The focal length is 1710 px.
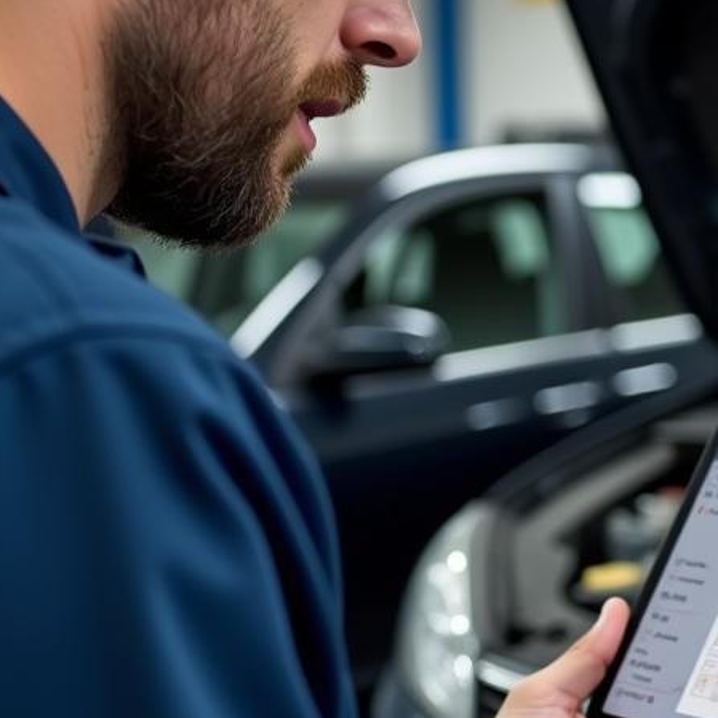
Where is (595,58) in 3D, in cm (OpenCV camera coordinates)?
(37, -48, 269)

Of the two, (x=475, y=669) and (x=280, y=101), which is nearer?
(x=280, y=101)

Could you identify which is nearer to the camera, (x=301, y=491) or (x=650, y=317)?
(x=301, y=491)

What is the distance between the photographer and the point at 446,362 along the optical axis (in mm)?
4083

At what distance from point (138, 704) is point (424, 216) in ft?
11.5

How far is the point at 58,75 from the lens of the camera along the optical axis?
0.97 m

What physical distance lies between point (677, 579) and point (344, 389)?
2.30 metres

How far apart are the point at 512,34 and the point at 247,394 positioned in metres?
13.8

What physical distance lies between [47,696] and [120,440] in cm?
11

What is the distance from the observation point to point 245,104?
3.47 ft

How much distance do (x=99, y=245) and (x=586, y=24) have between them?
5.70 feet

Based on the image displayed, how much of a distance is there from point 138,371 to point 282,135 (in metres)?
0.39

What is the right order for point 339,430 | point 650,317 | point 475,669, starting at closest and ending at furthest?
point 475,669
point 339,430
point 650,317

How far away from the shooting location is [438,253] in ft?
14.0

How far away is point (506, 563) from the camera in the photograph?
8.92 feet

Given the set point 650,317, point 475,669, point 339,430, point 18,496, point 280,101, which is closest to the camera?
point 18,496

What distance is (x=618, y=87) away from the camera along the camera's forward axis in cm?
270

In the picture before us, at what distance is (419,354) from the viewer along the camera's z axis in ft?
11.9

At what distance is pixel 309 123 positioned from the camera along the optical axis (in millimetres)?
1260

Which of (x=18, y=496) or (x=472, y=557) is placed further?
(x=472, y=557)

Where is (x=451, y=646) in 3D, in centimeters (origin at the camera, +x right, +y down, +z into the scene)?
(14, 43, 259)

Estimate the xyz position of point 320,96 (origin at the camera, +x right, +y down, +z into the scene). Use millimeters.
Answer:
(-26, -180, 1181)

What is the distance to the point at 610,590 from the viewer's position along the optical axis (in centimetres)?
269
